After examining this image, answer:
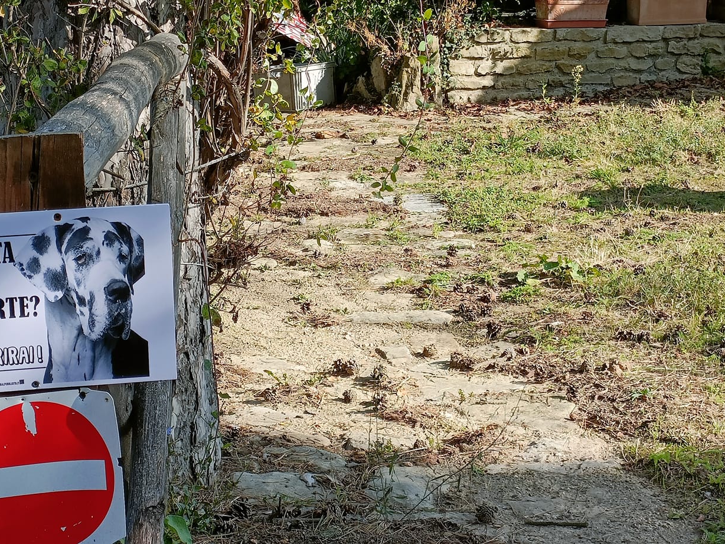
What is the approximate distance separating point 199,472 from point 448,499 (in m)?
0.82

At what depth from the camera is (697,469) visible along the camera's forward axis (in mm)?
3445

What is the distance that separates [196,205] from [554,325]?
2400 mm

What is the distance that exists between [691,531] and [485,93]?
7899mm

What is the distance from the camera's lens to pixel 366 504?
9.96 ft

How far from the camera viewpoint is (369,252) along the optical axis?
5.96 m

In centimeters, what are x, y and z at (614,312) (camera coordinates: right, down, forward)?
(124, 20, 487)

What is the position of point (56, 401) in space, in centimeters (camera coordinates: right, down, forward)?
(-46, 20, 145)

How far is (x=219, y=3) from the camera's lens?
283 cm

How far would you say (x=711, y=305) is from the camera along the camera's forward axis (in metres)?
4.85

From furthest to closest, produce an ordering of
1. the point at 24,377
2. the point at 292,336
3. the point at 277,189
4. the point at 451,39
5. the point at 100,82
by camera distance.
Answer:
the point at 451,39 → the point at 292,336 → the point at 277,189 → the point at 100,82 → the point at 24,377

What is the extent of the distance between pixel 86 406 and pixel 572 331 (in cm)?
353

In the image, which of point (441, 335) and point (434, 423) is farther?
point (441, 335)

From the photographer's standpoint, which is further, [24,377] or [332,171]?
[332,171]

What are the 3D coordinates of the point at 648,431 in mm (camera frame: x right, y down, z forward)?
(1075, 601, 3745)

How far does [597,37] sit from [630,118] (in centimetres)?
188

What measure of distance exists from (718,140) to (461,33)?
10.1 ft

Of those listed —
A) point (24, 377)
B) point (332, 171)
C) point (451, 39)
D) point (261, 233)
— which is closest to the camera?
point (24, 377)

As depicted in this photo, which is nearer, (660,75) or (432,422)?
(432,422)

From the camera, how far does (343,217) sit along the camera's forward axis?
22.0 ft

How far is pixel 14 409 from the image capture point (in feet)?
4.71

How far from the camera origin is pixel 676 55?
1085 centimetres

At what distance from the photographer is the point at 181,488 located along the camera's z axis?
109 inches
